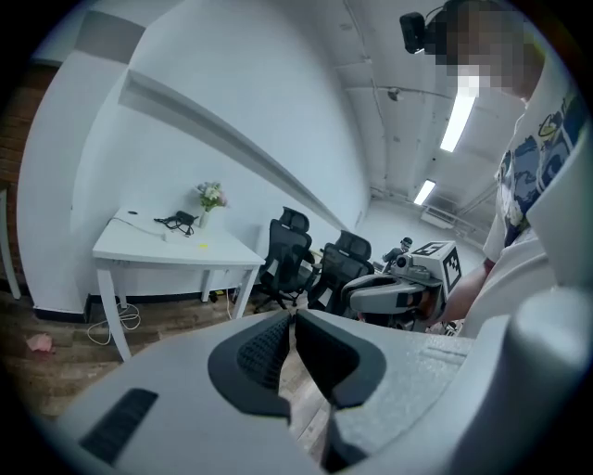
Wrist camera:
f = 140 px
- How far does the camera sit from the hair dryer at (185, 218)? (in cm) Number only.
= 80.5
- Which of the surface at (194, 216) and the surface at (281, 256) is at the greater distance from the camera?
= surface at (281, 256)
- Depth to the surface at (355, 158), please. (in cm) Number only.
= 247.4
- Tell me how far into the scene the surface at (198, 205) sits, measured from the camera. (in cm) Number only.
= 94.4
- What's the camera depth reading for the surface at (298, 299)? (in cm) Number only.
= 200.4
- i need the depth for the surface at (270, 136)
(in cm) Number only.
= 102.0
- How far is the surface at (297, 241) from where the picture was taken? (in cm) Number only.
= 126.6
